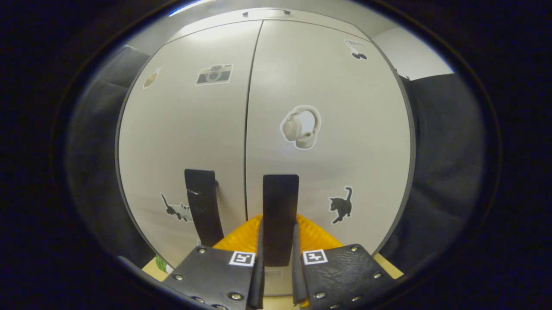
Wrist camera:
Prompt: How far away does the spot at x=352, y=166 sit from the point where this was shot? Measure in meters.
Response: It's 0.142 meters away.

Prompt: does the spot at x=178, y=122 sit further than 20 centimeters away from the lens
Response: No

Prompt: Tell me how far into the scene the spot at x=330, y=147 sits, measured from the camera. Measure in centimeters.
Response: Around 13.9 centimeters.

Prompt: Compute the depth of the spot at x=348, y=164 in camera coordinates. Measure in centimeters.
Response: Somewhere near 14.1 centimeters.

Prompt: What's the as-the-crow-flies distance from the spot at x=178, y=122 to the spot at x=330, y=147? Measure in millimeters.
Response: Roughly 177 millimeters in a straight line.

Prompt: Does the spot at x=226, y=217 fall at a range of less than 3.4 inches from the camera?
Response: No

